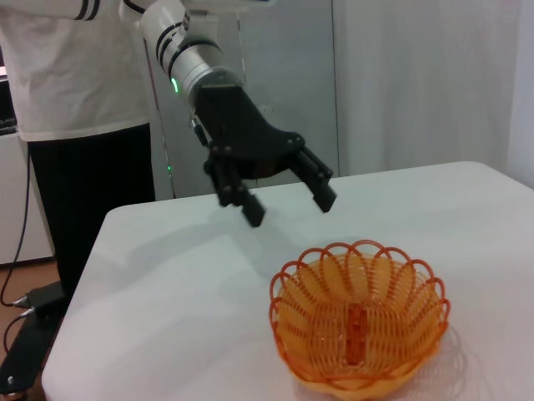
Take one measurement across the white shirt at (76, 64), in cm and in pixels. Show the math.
Physical size ≈ 25.9 cm
Opposite edges: (8, 78), (135, 53)
Apparent size = √((135 - 8)² + (78 - 53)²) = 129 px
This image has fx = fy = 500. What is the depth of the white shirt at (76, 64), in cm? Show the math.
Distance from the camera = focal length × physical size / apparent size = 500 × 25.9 / 129 = 100.4 cm
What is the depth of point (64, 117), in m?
1.038
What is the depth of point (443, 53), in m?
1.175
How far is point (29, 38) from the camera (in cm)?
95.7
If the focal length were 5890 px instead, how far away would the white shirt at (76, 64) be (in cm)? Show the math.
Distance from the camera = focal length × physical size / apparent size = 5890 × 25.9 / 129 = 1182.6 cm
